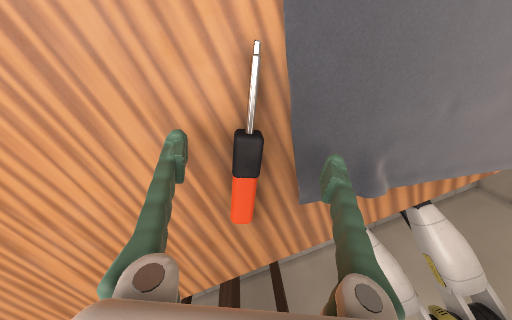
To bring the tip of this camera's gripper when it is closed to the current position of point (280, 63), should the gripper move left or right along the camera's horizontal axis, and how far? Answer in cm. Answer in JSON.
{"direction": "right", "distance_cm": 2.3}

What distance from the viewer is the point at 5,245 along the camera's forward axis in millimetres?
244

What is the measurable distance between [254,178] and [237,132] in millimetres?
53

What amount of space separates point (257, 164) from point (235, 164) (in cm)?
2.3

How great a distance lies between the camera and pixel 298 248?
304 millimetres

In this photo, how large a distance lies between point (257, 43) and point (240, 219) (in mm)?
185

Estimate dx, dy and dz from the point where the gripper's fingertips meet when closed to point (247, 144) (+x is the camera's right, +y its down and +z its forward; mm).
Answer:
(-9, -12, 7)

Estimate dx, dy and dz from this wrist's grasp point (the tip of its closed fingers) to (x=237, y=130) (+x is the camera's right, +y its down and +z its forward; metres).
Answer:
(-0.020, -0.027, 0.017)

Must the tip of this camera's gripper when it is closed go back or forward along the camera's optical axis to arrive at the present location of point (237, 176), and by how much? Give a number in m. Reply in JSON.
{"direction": "forward", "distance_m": 0.023}

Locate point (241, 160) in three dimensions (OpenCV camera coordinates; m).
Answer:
(-0.015, 0.001, 0.191)

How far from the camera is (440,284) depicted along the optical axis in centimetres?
57.1

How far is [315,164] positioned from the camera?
230 millimetres

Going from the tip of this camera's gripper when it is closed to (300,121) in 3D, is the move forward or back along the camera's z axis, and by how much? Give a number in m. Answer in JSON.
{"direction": "forward", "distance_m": 0.025}

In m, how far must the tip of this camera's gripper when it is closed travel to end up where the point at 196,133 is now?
0.074

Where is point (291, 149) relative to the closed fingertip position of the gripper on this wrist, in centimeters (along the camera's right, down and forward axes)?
(4.1, -0.9, 4.5)

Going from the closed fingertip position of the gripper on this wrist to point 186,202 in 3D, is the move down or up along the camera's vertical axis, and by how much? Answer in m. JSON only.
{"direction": "down", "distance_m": 0.058}

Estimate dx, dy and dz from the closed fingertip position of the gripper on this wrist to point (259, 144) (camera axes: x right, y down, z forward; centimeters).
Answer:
(0.3, -1.2, 0.8)

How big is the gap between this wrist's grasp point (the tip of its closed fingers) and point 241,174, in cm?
3.2

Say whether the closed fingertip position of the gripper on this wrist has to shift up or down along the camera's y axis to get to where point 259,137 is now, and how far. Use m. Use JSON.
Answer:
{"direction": "up", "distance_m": 0.019}

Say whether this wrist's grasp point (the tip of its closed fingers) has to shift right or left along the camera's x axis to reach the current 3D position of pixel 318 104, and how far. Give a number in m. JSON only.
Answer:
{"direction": "right", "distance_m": 0.065}
